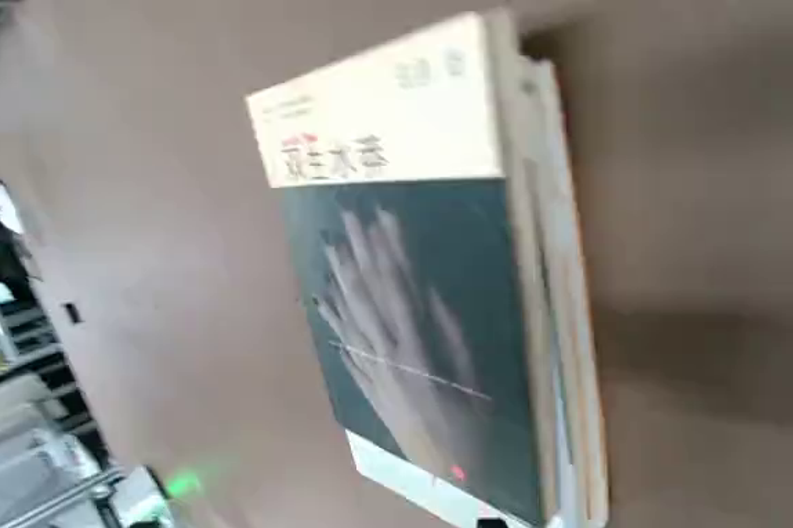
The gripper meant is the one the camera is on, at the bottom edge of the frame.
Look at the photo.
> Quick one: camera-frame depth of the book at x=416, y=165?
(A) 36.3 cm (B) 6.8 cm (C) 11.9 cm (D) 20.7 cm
(D)
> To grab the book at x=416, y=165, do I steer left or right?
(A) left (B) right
(B)
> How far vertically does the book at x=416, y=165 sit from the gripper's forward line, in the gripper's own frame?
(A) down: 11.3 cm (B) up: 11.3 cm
(B)
